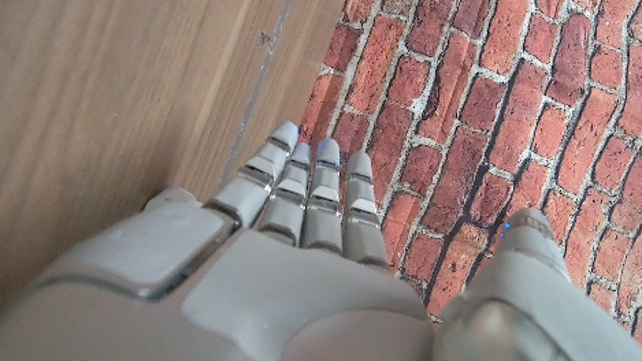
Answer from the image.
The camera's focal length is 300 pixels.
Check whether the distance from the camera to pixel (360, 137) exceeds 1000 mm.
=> No.
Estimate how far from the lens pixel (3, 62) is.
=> Approximately 110 mm.
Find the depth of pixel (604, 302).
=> Approximately 536 mm.
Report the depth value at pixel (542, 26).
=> Approximately 537 mm.
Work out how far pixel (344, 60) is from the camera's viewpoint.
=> Approximately 578 mm.
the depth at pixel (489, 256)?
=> Approximately 555 mm.
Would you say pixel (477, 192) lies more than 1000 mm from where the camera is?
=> No.
